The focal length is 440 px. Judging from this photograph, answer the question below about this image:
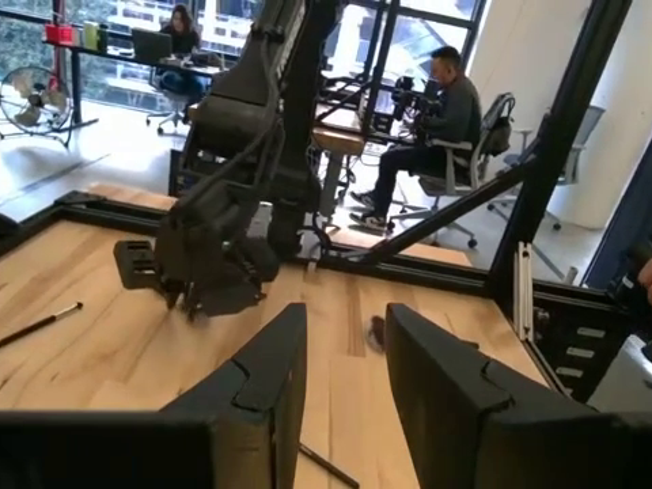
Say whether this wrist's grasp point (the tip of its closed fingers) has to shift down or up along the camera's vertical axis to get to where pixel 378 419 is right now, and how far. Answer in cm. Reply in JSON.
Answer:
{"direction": "down", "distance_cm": 15.7}

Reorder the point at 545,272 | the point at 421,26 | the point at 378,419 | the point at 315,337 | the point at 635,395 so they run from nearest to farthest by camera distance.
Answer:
the point at 378,419, the point at 315,337, the point at 635,395, the point at 545,272, the point at 421,26

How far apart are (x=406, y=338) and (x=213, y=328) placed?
0.471 meters

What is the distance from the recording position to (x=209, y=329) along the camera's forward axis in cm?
52.2

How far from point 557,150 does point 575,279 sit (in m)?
2.709

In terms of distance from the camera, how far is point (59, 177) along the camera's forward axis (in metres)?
3.006

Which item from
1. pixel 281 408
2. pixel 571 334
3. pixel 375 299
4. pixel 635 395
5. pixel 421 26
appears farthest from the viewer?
pixel 421 26

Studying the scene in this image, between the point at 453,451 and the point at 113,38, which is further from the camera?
the point at 113,38

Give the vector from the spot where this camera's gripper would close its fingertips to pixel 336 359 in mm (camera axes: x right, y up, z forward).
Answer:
(6, -116, 412)

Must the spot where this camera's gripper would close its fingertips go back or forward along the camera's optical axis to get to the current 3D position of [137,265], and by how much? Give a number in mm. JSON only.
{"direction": "forward", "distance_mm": 327}

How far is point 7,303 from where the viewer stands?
0.486 metres

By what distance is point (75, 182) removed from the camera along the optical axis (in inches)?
117.63

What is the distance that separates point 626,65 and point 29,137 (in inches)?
190.16

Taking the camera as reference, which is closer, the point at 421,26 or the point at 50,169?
the point at 50,169

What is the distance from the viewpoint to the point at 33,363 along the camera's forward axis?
0.417 metres

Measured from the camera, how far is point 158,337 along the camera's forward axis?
19.29 inches

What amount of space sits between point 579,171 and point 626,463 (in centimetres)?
428.8

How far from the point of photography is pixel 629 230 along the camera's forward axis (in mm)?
2606

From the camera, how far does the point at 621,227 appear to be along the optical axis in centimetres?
268.1

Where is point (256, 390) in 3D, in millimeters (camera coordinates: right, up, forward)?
(-10, -21, 63)

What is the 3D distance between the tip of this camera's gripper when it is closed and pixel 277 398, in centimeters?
4.9

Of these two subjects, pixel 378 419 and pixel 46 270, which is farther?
pixel 46 270

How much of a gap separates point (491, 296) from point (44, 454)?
773mm

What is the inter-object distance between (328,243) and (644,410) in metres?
2.008

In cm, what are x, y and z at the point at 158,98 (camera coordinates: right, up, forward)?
(-156.8, 136.2, 404.6)

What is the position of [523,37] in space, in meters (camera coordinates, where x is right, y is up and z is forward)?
(1.594, 1.674, 3.612)

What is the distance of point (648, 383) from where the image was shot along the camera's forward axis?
7.151ft
